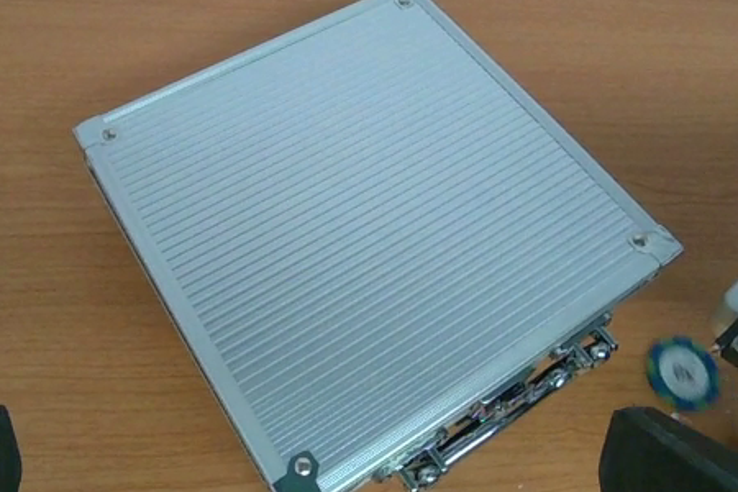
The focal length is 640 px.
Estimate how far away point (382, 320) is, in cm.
26.3
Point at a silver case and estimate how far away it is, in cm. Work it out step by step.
Location: (364, 225)
Opposite edges: (179, 332), (552, 118)
Size in the image = √((552 − 179)² + (332 − 118)²) = 430 px
True size ≈ 20.2 cm
Depth = focal length × true size ÷ size in the image = 640 × 20.2 ÷ 430 = 30.1 cm
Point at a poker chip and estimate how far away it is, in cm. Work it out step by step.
Location: (681, 369)
Opposite edges: (677, 336), (688, 411)
Size in the image = √((688 − 677)² + (411 − 336)²) = 76 px
True size ≈ 4.0 cm
Depth = focal length × true size ÷ size in the image = 640 × 4.0 ÷ 76 = 33.7 cm
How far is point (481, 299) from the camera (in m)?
0.267
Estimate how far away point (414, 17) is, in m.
0.344
